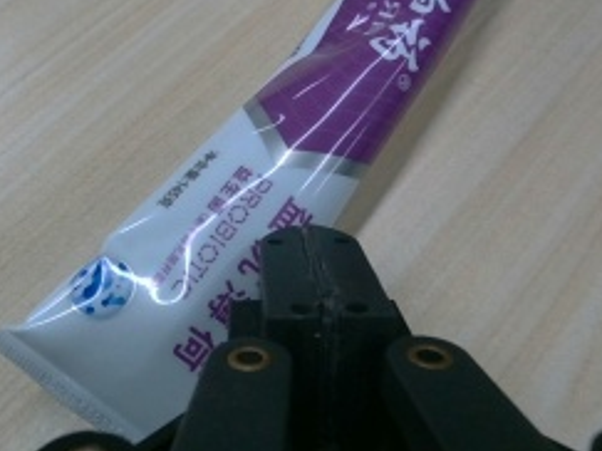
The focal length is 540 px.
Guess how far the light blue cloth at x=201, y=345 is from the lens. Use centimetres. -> no light blue cloth in view
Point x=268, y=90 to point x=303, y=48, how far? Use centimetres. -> about 1.7 centimetres
